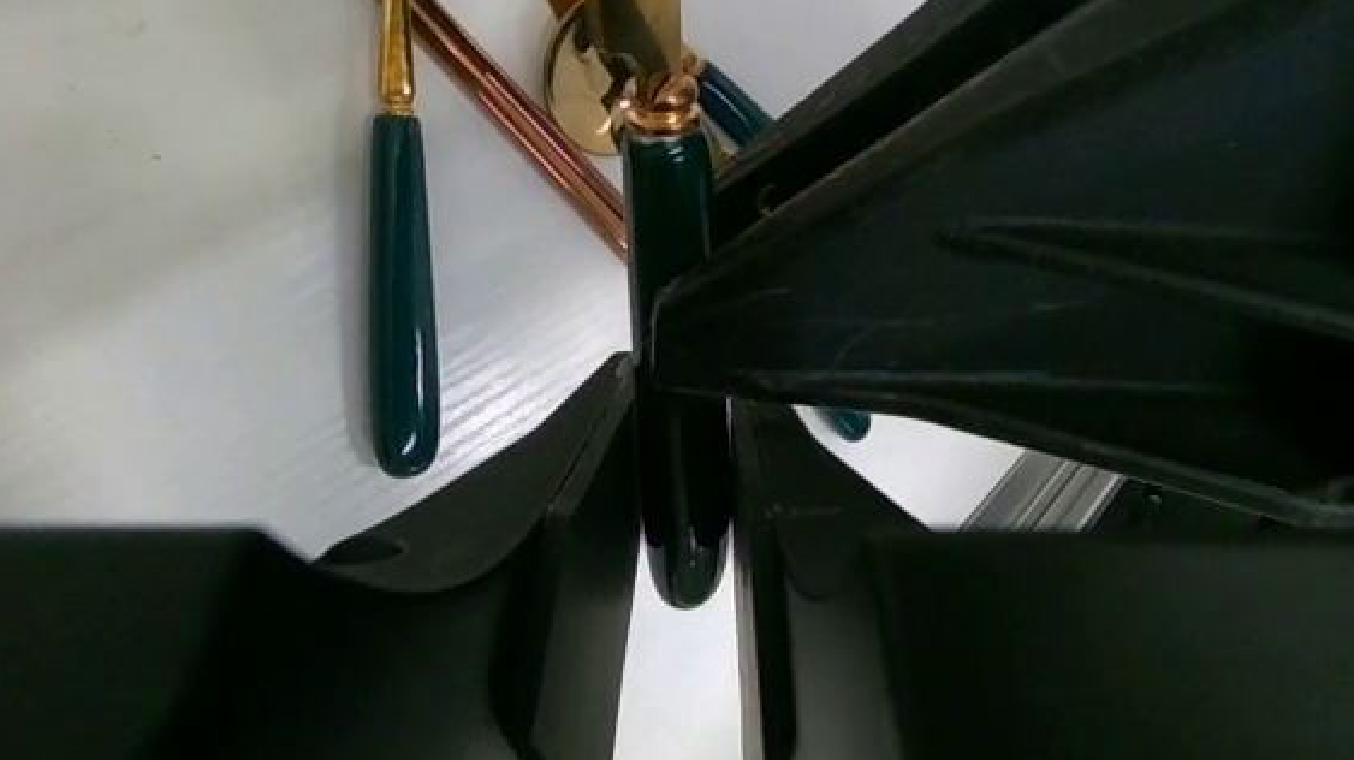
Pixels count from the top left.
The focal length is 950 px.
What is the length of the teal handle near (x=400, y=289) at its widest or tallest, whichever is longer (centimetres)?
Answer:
8.2
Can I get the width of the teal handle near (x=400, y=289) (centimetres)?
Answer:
1.4
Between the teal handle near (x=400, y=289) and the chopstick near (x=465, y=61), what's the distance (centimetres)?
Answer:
5.8
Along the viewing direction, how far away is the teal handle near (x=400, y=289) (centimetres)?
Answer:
21.4
